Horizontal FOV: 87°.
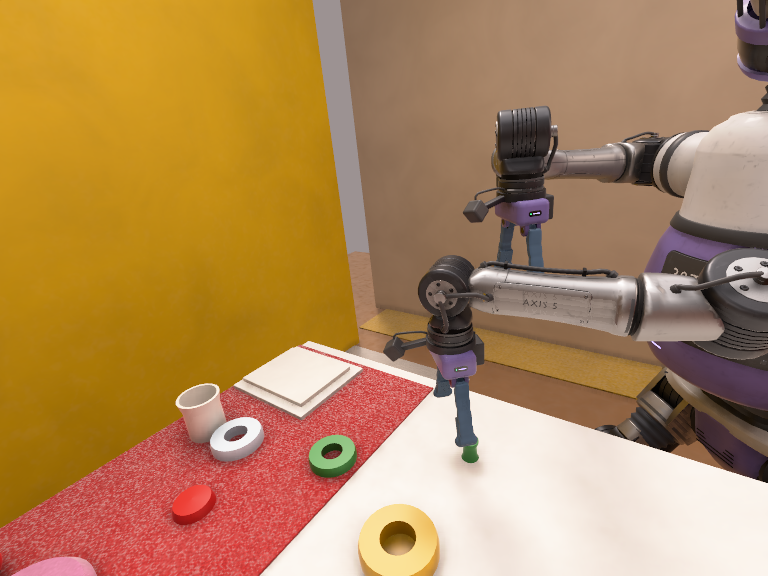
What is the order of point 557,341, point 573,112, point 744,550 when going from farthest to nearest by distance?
point 557,341
point 573,112
point 744,550

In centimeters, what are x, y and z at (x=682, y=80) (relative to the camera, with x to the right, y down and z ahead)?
(116.3, -80.8, 157.1)

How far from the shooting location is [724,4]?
1.436 metres

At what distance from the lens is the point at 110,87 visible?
1288mm

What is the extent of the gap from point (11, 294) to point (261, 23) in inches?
53.44

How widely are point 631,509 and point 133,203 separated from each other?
157.8cm

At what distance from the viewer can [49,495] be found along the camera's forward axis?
131.0cm

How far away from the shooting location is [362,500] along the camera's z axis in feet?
1.951

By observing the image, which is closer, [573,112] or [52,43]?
[52,43]

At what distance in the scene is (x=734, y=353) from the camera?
1.431 feet

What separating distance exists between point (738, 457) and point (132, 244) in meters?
1.797

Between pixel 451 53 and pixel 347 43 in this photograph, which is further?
pixel 347 43

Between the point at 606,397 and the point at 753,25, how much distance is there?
5.214ft

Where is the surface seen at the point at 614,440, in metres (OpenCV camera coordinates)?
(0.373, 0.247, 0.653)

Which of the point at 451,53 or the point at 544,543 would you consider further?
the point at 451,53

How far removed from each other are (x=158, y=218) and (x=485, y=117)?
1.588m

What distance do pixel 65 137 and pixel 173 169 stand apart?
0.325m

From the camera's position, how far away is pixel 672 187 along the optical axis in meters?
0.818

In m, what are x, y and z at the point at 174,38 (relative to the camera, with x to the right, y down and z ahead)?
(-0.737, -0.878, 1.419)

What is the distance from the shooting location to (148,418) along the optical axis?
1.534 metres

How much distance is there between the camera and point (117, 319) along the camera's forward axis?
4.590 feet

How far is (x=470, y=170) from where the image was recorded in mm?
2204

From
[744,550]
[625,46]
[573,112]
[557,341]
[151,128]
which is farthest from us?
[557,341]
